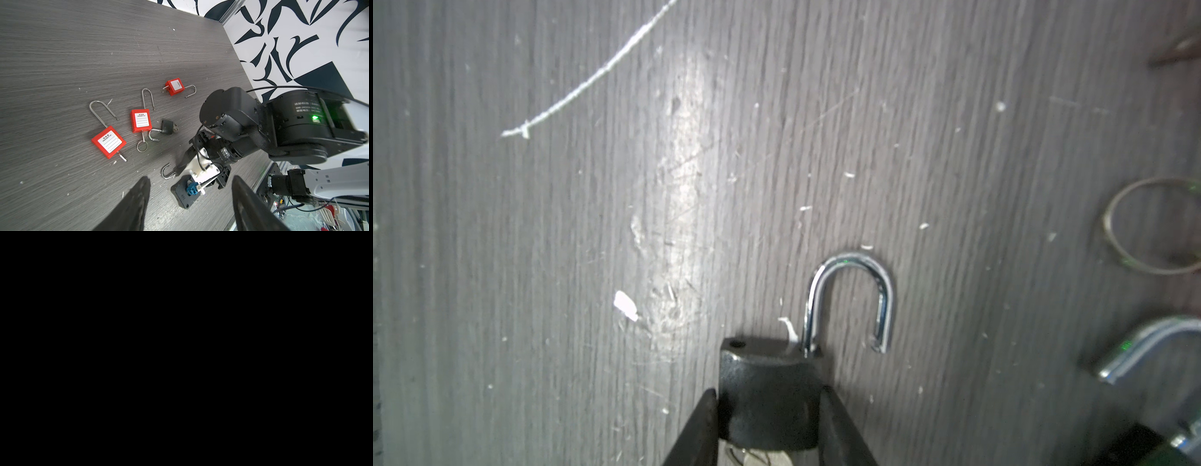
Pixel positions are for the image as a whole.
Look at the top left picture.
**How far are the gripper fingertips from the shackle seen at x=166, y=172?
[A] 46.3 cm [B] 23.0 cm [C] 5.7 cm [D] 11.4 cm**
B

